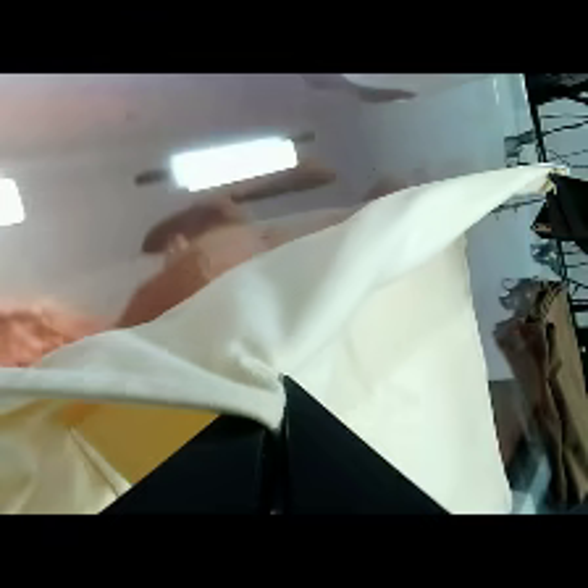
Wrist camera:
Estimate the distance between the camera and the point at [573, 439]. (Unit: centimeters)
95.1
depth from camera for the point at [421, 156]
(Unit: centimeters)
64.1
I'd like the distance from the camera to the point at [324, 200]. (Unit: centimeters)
48.3
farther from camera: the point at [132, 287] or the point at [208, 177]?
point at [208, 177]
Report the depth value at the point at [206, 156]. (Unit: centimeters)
38.1
